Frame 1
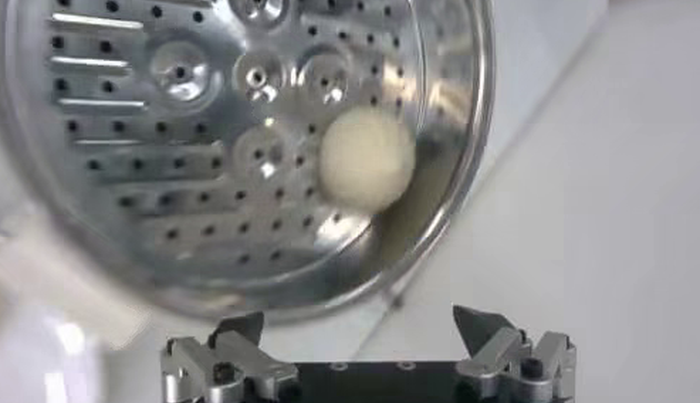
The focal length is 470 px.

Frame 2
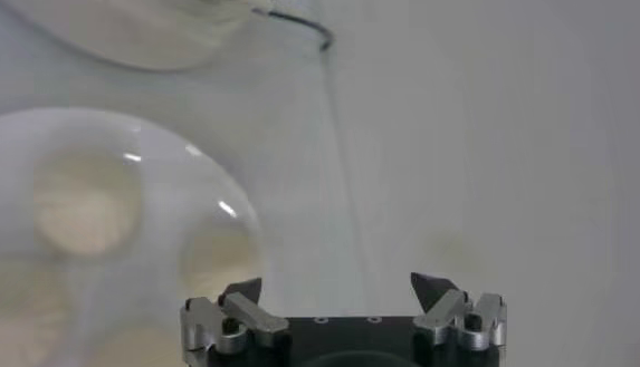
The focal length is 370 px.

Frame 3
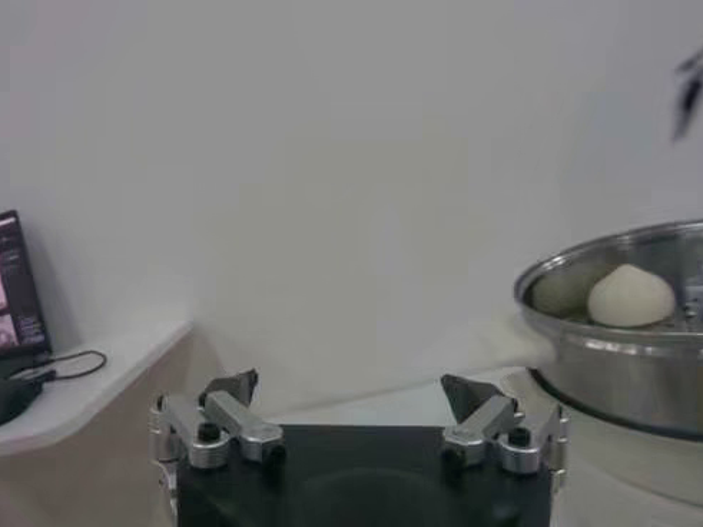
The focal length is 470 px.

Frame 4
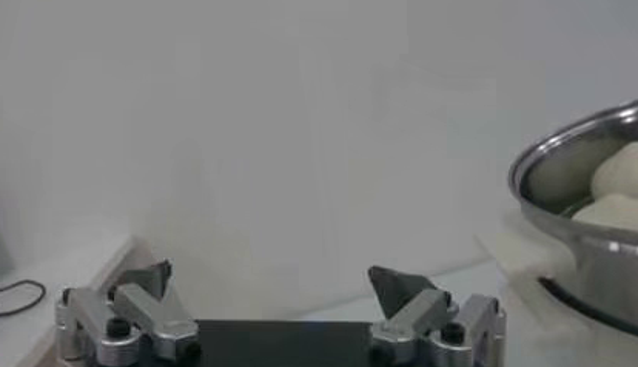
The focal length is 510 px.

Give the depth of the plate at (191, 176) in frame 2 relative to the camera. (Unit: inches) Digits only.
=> 14.5
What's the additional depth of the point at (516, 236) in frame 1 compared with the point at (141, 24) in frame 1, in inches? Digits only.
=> 11.0
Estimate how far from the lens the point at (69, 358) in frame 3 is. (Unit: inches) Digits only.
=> 28.6
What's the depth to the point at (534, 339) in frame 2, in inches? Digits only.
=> 15.1
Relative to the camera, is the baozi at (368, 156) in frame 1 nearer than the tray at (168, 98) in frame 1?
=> No
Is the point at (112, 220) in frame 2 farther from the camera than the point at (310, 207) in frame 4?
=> No
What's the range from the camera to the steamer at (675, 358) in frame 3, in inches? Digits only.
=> 11.8
